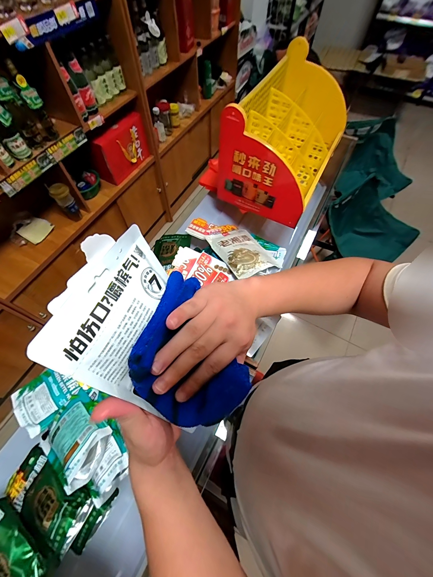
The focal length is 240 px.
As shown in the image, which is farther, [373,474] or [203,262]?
[203,262]

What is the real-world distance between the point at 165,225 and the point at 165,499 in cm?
197.9

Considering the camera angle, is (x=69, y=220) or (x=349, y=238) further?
(x=349, y=238)

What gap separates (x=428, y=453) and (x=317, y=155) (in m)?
1.155

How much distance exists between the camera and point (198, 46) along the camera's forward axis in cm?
147.9

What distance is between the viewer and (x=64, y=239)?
1.223 meters

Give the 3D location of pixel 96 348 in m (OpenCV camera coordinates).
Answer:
(-0.094, 0.047, 0.187)

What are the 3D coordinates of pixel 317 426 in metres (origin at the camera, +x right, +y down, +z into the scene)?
(0.121, 0.165, 0.284)

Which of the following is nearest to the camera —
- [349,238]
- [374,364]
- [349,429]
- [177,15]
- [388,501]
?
[388,501]

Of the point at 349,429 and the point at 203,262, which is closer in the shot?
the point at 349,429

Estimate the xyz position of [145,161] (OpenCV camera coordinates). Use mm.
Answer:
(-443, -788, 1475)

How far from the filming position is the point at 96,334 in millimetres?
188

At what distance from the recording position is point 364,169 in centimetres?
210.6

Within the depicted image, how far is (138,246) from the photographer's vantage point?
24.9 centimetres

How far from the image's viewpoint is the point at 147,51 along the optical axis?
1.238 m

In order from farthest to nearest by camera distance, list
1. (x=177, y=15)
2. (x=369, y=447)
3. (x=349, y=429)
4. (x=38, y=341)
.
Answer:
(x=177, y=15) → (x=349, y=429) → (x=369, y=447) → (x=38, y=341)

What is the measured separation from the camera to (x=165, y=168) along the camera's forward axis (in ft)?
5.630

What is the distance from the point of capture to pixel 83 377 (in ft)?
0.590

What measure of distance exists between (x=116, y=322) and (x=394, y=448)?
0.882ft

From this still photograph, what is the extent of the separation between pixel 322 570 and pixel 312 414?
13.0 cm

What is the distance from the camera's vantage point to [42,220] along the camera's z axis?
122.9 cm

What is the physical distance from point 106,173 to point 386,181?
7.117ft

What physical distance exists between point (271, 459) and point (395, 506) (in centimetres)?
15.0
